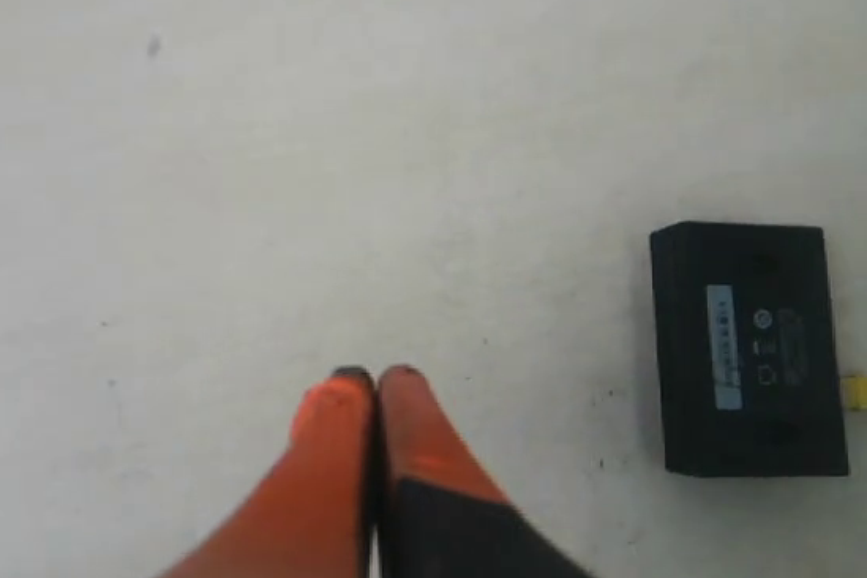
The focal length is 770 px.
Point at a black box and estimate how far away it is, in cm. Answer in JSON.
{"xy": [744, 321], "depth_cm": 26.5}
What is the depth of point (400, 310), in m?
0.27
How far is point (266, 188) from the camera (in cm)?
27.2
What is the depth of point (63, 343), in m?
0.25
